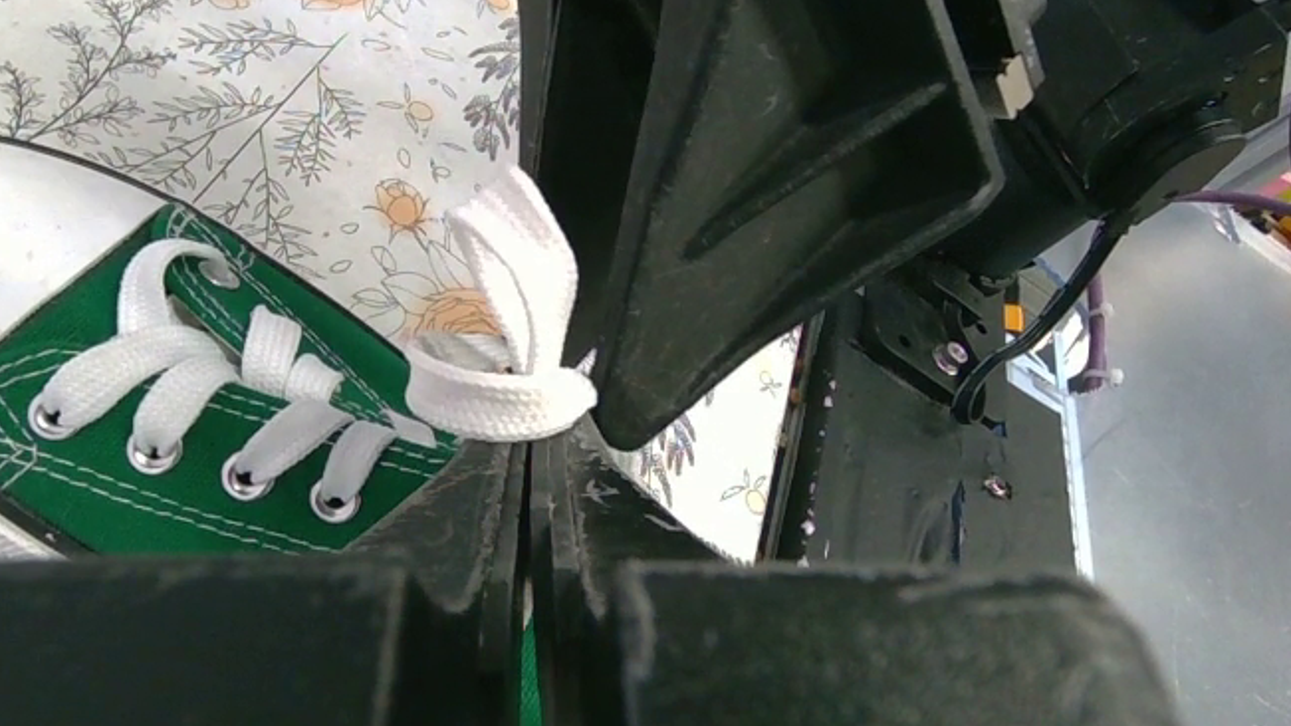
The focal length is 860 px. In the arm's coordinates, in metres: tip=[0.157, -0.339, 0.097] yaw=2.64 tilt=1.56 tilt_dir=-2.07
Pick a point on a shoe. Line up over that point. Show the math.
Shoe: pixel (90, 387)
Spot straight below the gripper: (541, 413)
Gap right in the picture ≈ -0.074 m
Gap up in the picture ≈ 0.005 m
Picture right, in the arm's axes = (cos(yaw), sin(yaw)) = (cos(2.64), sin(2.64)) = (-0.877, 0.481)
Picture up, in the arm's axes = (-sin(yaw), cos(yaw)) = (-0.481, -0.877)
Move = gap right · picture right + gap up · picture up = -0.074 · (-0.877, 0.481) + 0.005 · (-0.481, -0.877) = (0.062, -0.040) m
Target = tip + move = (0.157, -0.339) + (0.062, -0.040) = (0.219, -0.379) m
Length of the move = √(0.062² + (-0.040)²) = 0.074 m
Already lined up (within 0.02 m)? 0.074 ≥ 0.02, so no
